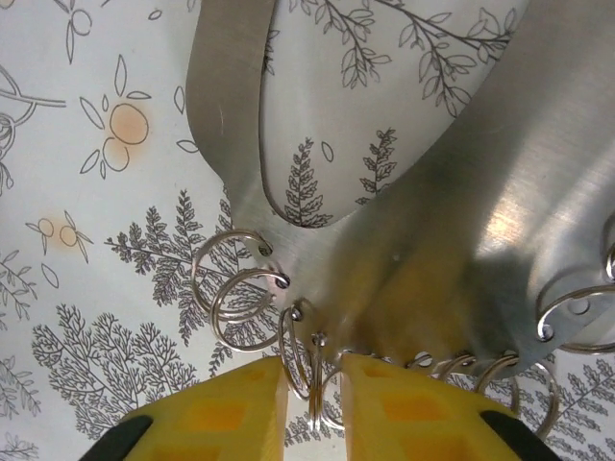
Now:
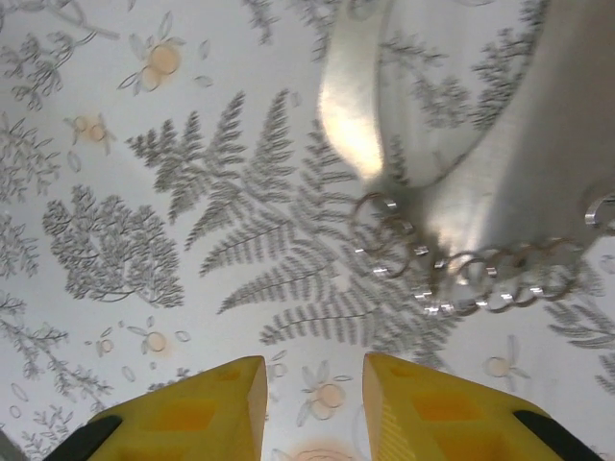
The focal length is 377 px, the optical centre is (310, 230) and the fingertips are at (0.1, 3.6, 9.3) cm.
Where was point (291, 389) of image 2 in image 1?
out of view
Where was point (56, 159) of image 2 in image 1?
[29, 275]
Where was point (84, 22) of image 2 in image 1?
[18, 93]
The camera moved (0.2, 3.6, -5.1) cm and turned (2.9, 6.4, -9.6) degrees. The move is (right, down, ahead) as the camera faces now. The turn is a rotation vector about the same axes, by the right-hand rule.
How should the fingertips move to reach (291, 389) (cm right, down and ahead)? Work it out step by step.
In image 1: out of view, so can't triangulate
Estimated depth: about 16.0 cm
Right of the camera = (x - centre x) * depth / focal length = (291 - 310) * 16.0 / 377 = -0.8 cm
Down from the camera = (y - centre y) * depth / focal length = (389 - 230) * 16.0 / 377 = 6.7 cm
Offset = (right, down, depth) - fingertips = (-0.8, 6.7, 16.0) - (0.1, 3.6, 9.3) = (-0.9, 3.1, 6.7) cm
Would the fingertips close on that exact spot? no
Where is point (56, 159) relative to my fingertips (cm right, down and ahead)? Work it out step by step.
In image 1: (29, 275)
Lens distortion: small
With the camera's turn undone = (29, 275) rotated by (-2.9, -6.4, 9.6) degrees = (-50, 243)
Shift in x = -50 - 56 = -106 px
Pixels from centre = -50 - 310 = -360 px
Depth = (focal length * move right - pixels from centre * move ahead) / shift = (377 * 0.2 - (-360) * (-5.1)) / (-106) = (75.4 - 1836) / (-106) = -1760.6 / (-106) = 16.6 cm
Right of the camera: about -11.4 cm
Down from the camera: about -3.1 cm
Offset = (right, down, depth) - fingertips = (-11.4, -3.1, 16.6) - (0.1, 3.6, 9.3) = (-11.5, -6.7, 7.3) cm
Would the fingertips close on that exact spot? no
